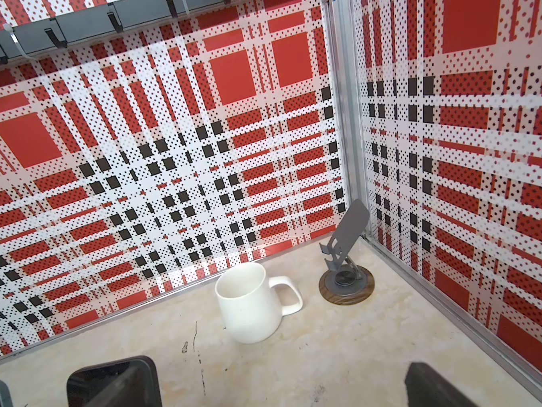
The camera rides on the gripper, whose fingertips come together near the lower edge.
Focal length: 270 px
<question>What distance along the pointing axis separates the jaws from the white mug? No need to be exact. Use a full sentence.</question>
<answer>Only counting the approach direction, the white mug is forward of the fingertip plane by 24 cm.</answer>
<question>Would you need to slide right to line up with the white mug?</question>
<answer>No.</answer>
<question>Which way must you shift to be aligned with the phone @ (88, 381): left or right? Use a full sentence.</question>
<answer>With the gripper as reference, the phone @ (88, 381) sits to the left.</answer>
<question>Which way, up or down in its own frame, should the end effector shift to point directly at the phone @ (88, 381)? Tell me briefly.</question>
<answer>Shift down.</answer>
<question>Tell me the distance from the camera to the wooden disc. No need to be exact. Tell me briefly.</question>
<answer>The wooden disc is at a depth of 43 cm.</answer>
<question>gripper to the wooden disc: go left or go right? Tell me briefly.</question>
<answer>The wooden disc is positioned to the gripper's right.</answer>
